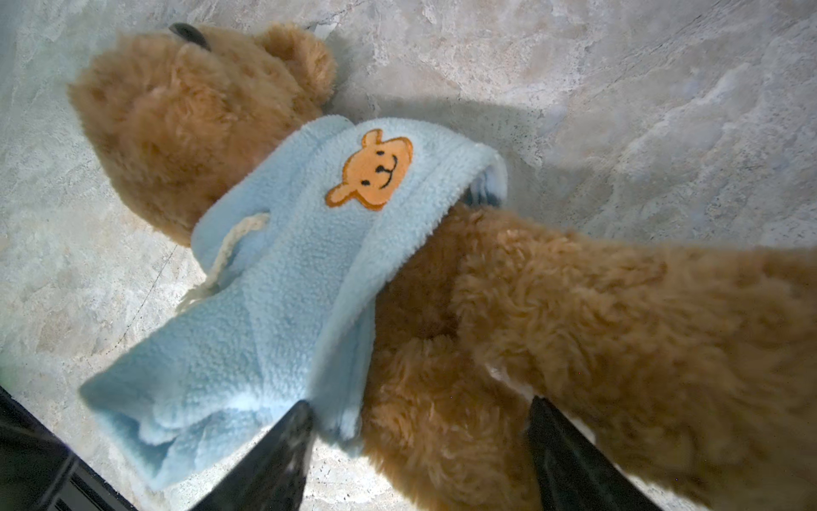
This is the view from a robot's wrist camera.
Query: To hide the shaggy golden-brown teddy bear, which half of the photo should you cover, the right or left?
Result: right
Query: If the image were cropped to keep only x < width / 2, would the shaggy golden-brown teddy bear be cut out?
Result: yes
Query: In an unaltered print of this photo, which half, right or left, should you tell a friend to check for the part of the light-blue garment at [270, 345]?
Result: left
